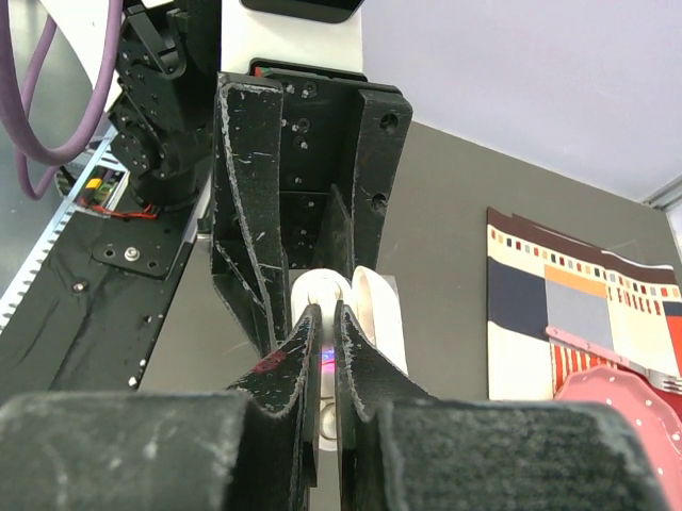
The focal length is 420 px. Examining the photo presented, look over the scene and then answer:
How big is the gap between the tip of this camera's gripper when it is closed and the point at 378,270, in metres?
0.337

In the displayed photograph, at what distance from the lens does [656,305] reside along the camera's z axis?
58.8 cm

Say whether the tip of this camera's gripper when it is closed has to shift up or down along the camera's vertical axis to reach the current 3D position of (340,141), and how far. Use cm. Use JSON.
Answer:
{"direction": "up", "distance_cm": 7.0}

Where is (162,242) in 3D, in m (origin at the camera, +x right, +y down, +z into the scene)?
(-0.176, -0.017, 0.411)

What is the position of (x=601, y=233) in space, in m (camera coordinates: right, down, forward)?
(0.400, -0.039, 0.635)

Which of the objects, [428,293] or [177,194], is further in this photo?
[428,293]

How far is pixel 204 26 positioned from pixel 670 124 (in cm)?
70.9

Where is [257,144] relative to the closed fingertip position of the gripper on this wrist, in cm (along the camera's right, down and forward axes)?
(-2.6, -6.1, 0.1)

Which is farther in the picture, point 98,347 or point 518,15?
point 518,15

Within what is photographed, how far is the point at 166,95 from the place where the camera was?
0.257 meters

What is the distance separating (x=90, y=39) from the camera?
29.6cm

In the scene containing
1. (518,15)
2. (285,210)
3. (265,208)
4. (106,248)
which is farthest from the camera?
(518,15)

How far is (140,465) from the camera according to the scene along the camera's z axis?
0.101ft

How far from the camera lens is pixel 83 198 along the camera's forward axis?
0.413 metres

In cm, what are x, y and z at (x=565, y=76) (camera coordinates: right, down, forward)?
(31.9, -26.0, 58.7)

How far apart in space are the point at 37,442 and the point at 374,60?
0.660 meters

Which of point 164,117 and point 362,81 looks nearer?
point 362,81

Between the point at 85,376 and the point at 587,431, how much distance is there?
396 millimetres

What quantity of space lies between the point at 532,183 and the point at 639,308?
0.232m

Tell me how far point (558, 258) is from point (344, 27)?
0.522 m

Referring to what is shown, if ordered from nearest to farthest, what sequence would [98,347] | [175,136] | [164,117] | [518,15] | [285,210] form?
[285,210]
[164,117]
[175,136]
[98,347]
[518,15]

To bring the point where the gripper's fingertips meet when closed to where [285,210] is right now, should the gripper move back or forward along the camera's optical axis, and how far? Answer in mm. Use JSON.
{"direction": "forward", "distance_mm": 45}

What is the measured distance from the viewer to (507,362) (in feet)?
1.549

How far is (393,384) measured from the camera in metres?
0.081

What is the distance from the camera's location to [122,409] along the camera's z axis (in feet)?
0.110

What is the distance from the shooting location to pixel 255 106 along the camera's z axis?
0.472 feet

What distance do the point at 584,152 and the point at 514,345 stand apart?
401mm
